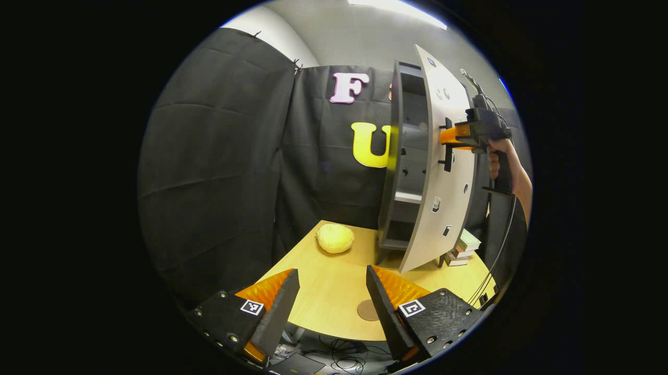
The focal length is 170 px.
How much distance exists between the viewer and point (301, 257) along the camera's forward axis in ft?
2.353

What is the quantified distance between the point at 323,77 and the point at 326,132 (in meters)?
0.528

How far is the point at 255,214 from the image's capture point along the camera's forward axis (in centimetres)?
113.1

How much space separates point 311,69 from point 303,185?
1102 mm

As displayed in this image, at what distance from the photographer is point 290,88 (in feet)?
3.725

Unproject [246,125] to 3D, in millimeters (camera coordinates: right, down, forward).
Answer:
(-580, -492, 934)

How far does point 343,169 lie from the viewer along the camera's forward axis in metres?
1.064

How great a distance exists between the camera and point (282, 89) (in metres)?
1.078

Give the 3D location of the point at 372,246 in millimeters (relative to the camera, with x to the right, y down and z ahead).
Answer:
(226, 364, 874)

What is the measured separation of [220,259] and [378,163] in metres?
1.320

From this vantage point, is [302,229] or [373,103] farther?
[302,229]

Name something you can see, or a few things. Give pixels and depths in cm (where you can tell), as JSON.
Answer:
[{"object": "wooden table", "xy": [334, 291], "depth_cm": 50.7}, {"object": "small round brown coaster", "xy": [367, 310]}, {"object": "dark cabinet", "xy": [404, 172]}]

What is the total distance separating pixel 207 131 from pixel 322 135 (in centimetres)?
73.6

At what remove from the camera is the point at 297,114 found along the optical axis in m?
1.062

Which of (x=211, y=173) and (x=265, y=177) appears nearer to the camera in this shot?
(x=211, y=173)

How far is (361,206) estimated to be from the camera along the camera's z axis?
1115 mm

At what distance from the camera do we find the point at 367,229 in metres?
1.090

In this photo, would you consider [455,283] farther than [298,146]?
No
